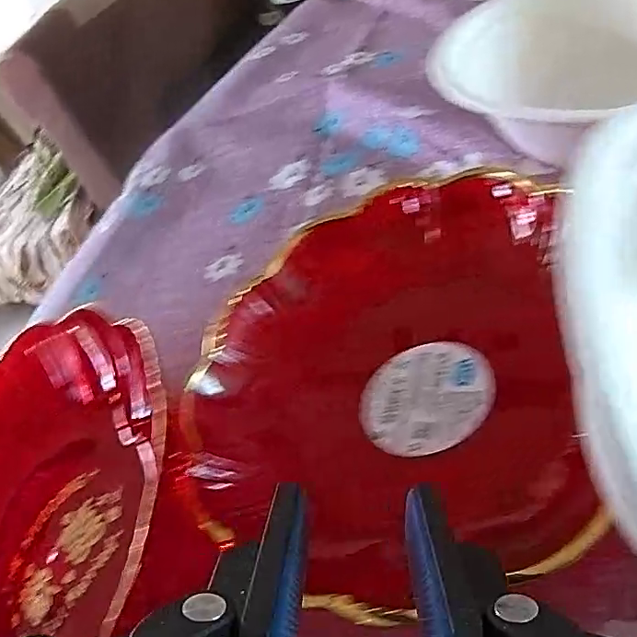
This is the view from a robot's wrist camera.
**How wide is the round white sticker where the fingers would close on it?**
4.8 cm

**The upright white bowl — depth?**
23.5 cm

